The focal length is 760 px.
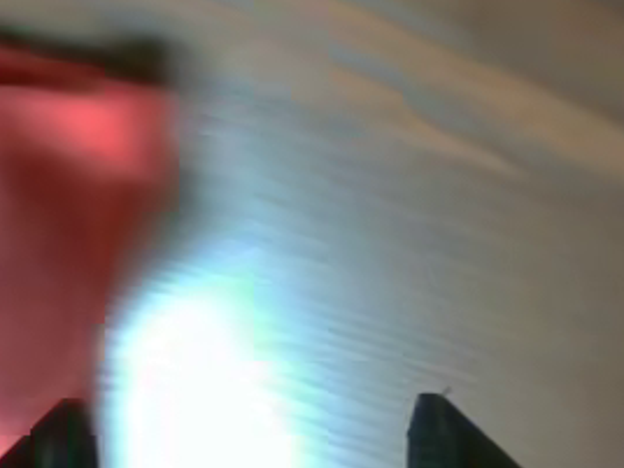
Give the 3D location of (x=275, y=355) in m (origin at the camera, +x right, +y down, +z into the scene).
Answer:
(-0.011, 0.034, 0.217)

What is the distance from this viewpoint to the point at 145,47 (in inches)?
7.60

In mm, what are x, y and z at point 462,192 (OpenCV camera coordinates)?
(39, -11, 200)

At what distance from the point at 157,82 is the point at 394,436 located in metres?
0.120

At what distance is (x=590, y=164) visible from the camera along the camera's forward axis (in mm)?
197

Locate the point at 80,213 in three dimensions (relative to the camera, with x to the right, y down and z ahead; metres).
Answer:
(-0.064, -0.006, 0.203)

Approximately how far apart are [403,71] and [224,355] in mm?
94

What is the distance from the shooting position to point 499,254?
20.5cm

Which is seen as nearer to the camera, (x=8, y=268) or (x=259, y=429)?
(x=8, y=268)

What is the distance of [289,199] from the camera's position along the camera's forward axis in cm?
20.3

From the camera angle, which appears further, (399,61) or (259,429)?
(259,429)

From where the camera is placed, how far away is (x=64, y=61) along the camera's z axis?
0.195m

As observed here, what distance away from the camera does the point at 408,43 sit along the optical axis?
0.190 metres

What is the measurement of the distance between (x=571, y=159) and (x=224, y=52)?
0.093m

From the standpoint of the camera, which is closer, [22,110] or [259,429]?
[22,110]

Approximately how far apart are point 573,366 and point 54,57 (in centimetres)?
16.3

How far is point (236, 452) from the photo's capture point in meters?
0.227

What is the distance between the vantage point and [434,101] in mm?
194

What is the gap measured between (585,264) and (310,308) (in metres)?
0.073

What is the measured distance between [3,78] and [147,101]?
0.040 m

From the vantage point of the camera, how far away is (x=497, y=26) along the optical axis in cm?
18.7
